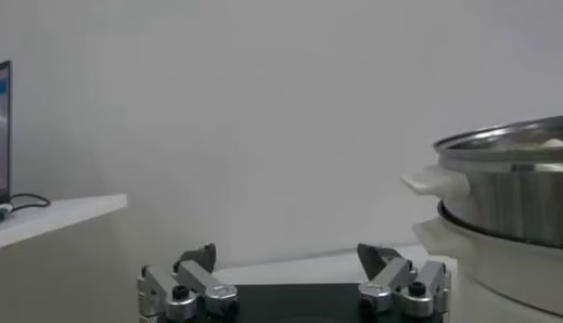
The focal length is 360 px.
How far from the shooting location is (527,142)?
1.450 ft

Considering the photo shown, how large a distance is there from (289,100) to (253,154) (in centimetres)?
12.9

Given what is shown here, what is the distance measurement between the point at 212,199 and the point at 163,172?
11.9cm

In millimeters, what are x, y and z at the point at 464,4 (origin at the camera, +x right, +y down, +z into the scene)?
(329, -282, 652)

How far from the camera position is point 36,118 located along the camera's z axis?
762 mm

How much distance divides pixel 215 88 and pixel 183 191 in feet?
0.734

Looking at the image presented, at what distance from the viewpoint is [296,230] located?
72.9cm

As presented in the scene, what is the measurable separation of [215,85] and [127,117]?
0.664 ft

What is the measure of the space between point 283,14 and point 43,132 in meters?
0.576

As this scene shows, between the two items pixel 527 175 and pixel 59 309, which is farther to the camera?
pixel 59 309

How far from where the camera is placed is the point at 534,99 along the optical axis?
65.9cm

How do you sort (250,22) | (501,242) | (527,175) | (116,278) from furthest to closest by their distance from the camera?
(116,278) > (250,22) > (501,242) > (527,175)

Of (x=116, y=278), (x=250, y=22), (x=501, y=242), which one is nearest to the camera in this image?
(x=501, y=242)

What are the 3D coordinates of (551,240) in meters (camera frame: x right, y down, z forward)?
(0.191, 0.056, 0.256)

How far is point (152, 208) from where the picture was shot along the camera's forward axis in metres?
0.755

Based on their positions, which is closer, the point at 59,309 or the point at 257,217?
the point at 257,217

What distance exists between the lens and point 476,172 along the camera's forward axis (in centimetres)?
29.9

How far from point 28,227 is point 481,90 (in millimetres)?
734

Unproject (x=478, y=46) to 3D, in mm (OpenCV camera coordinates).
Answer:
(358, -209, 658)

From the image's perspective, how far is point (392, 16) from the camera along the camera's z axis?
0.666 meters

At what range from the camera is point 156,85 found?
0.725m

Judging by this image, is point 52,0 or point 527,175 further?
point 52,0

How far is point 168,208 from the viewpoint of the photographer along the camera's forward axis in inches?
29.57
